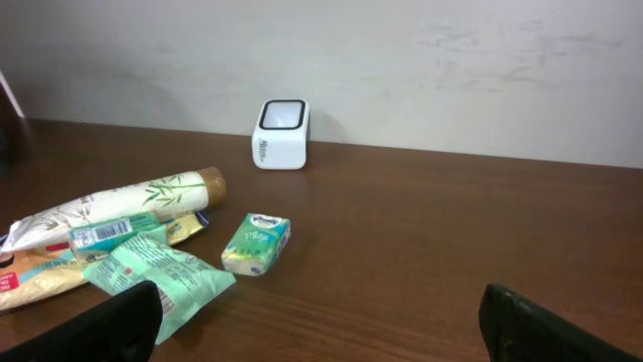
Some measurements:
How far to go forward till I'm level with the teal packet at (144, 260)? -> 170 millimetres
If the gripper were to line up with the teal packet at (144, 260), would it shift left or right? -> left
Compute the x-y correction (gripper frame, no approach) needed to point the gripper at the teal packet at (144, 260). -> 163 millimetres to the left and 122 millimetres down
